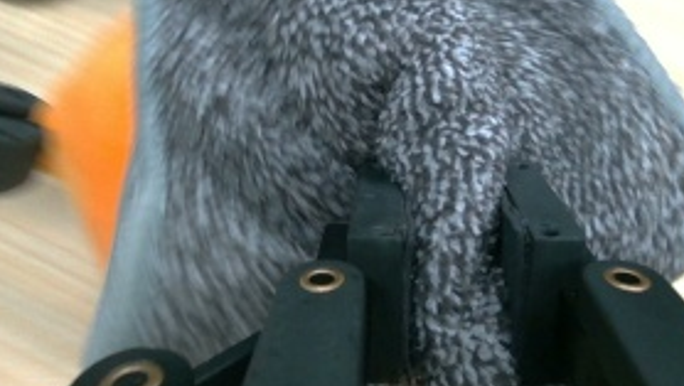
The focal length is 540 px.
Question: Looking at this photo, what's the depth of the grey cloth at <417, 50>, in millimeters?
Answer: That's 87 millimeters.

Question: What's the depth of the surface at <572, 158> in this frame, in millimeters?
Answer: 90 millimeters.

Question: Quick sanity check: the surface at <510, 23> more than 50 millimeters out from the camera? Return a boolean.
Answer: True

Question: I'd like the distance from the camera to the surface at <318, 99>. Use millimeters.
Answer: 90 millimeters from the camera.

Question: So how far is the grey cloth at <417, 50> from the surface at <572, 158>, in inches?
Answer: Roughly 1.3 inches in a straight line.

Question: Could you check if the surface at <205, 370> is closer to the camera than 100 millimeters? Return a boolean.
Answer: True

